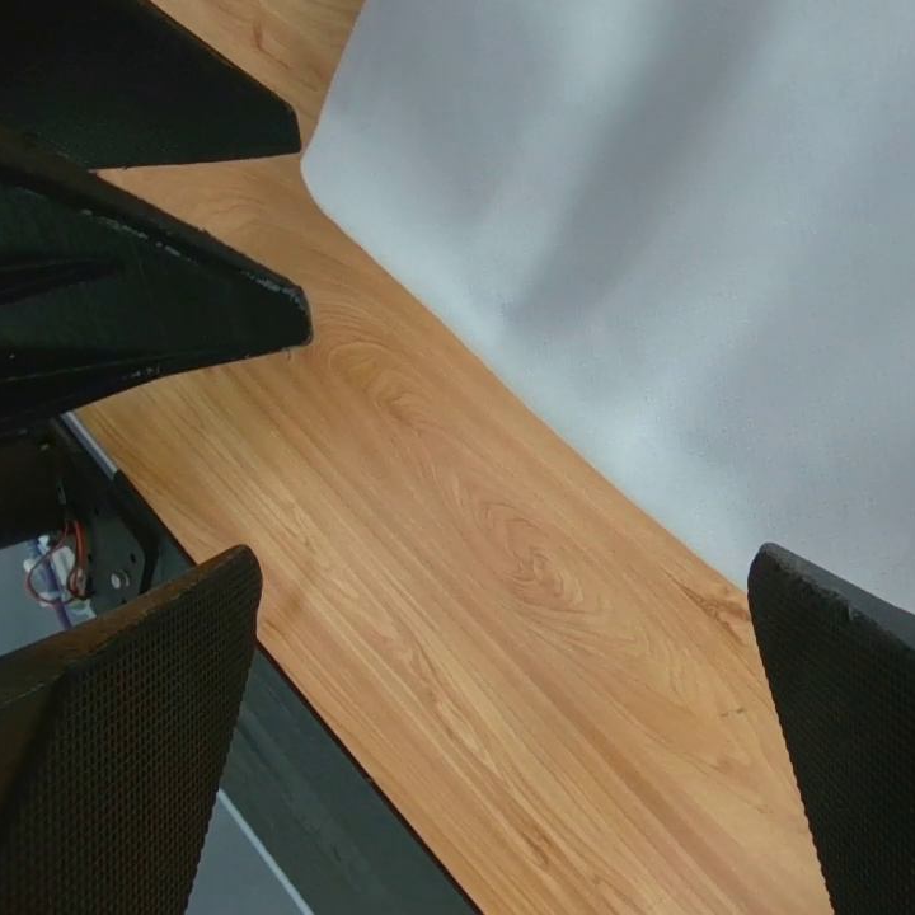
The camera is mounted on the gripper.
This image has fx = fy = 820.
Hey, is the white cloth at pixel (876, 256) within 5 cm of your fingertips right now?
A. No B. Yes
A
